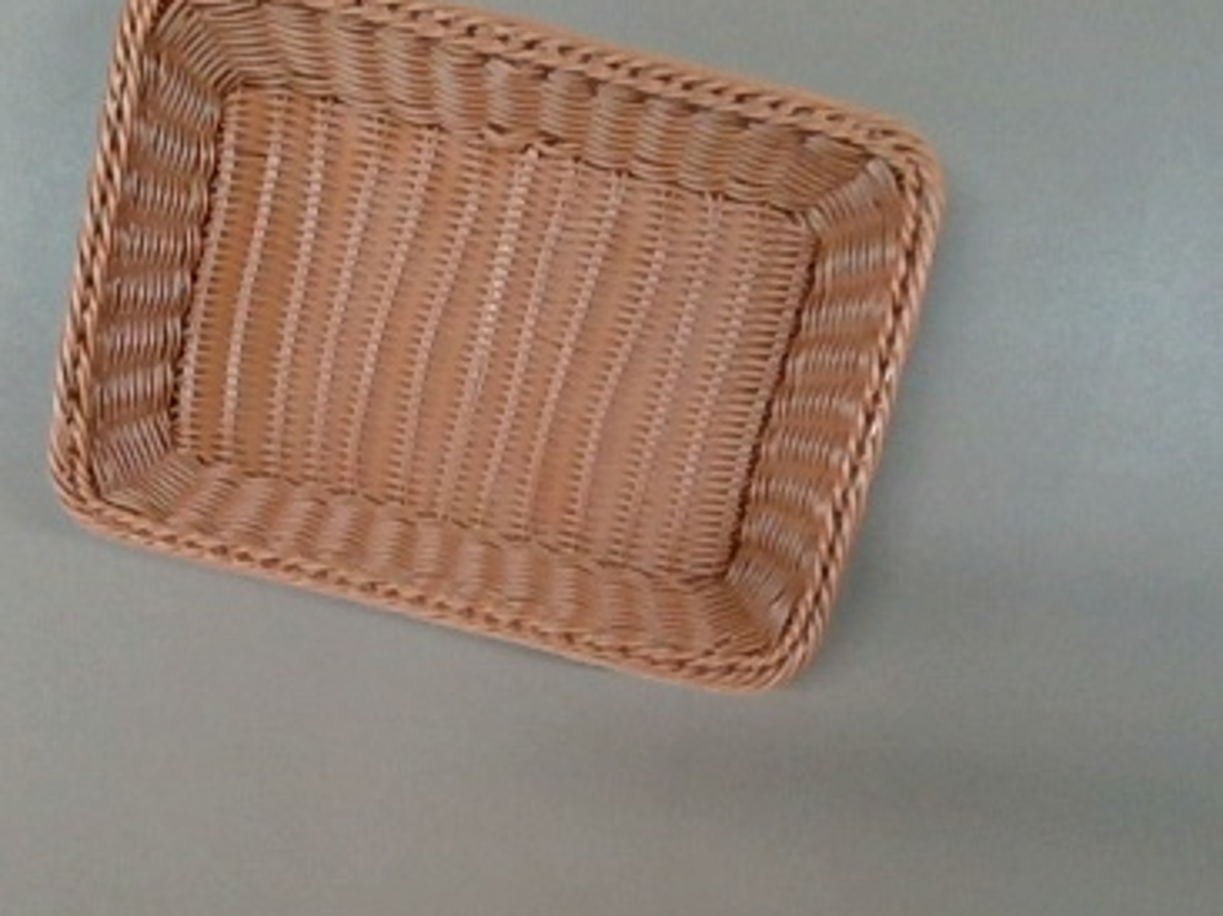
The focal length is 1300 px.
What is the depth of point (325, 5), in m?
0.524
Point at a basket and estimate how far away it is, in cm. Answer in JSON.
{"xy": [489, 325], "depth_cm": 59.8}
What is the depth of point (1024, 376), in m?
0.597
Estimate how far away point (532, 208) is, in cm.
58.7
